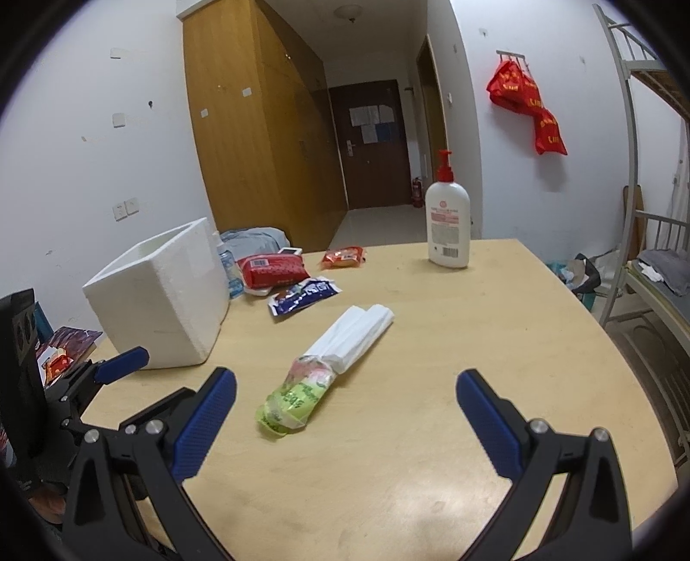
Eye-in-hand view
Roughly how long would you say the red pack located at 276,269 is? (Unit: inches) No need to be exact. approx. 4 inches
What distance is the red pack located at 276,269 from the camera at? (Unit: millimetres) approx. 437 millimetres
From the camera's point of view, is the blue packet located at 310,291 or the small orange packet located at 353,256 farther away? the small orange packet
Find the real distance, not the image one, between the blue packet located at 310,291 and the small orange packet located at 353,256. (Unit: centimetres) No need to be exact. approx. 13 centimetres
